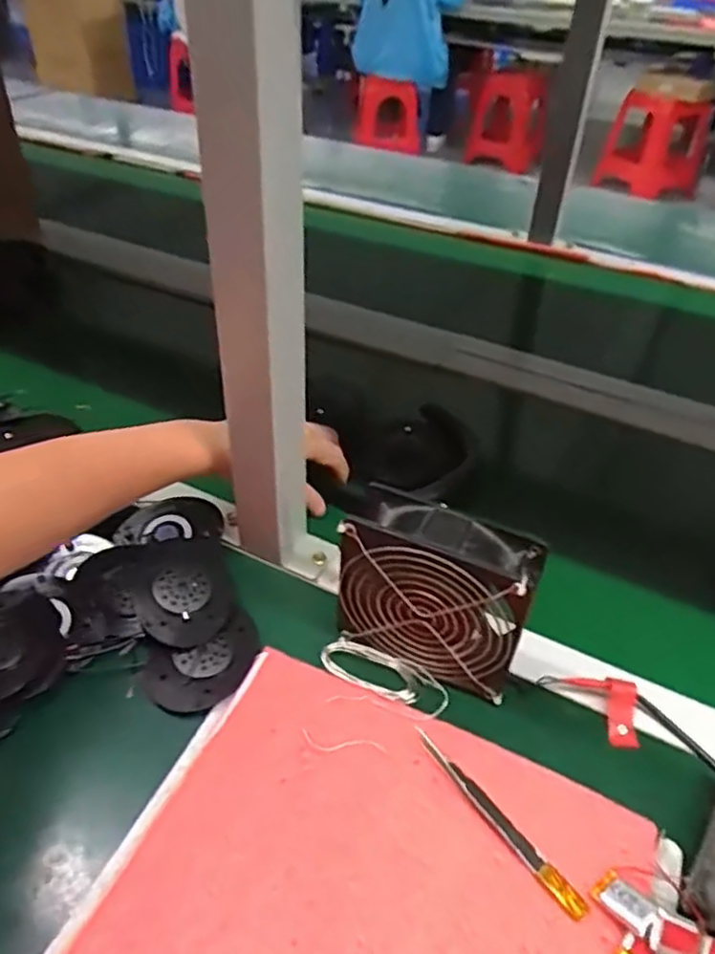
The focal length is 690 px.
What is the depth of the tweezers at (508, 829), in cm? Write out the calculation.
Edge pixels: (417, 728), (584, 917)
Physical span parallel to the image plane: about 14.4 cm
Span in the image = sqrt((584 - 417)^2 + (917 - 728)^2) = 252 px
Depth = focal length * physical span / span in the image = 690 * 14.4 / 252 = 39.4 cm
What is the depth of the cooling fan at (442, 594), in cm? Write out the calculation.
Edge pixels: (338, 529), (533, 600)
Physical span parallel to the image plane: about 13.5 cm
Span in the image = sqrt((533 - 338)^2 + (600 - 529)^2) = 208 px
Depth = focal length * physical span / span in the image = 690 * 13.5 / 208 = 44.8 cm
